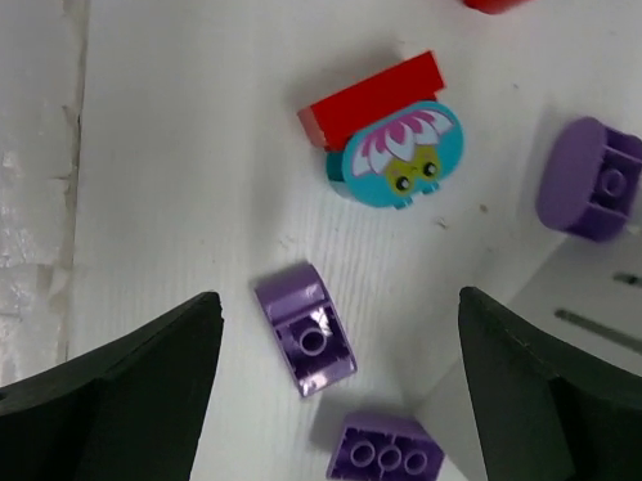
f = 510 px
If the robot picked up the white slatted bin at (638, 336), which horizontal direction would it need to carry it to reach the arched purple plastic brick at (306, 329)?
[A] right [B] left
B
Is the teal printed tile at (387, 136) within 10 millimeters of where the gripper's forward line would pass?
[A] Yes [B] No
B
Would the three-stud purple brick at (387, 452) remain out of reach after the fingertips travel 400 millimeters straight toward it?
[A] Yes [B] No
B
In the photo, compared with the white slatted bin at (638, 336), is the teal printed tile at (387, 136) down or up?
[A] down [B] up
B
